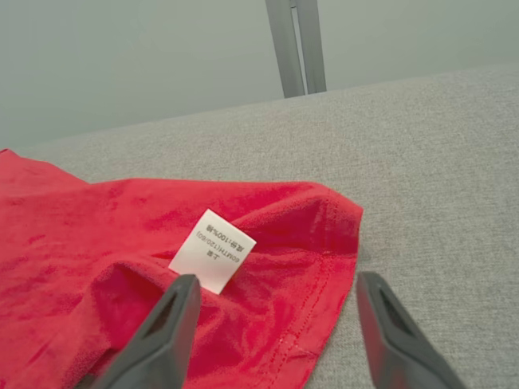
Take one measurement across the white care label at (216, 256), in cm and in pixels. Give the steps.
Real span ≈ 2.6 cm
Opposite edges: (187, 237), (236, 270)
Span in the image = √((236 − 187)² + (270 − 237)²) = 59 px
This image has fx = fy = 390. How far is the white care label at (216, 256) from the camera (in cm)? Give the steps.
Depth = focal length × real span ÷ span in the image = 390 × 2.6 ÷ 59 = 17.2 cm
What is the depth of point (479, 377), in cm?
14.7
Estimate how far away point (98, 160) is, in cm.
35.8
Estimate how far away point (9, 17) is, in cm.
62.8
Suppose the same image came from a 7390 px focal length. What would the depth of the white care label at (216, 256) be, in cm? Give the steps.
Depth = focal length × real span ÷ span in the image = 7390 × 2.6 ÷ 59 = 325.7 cm
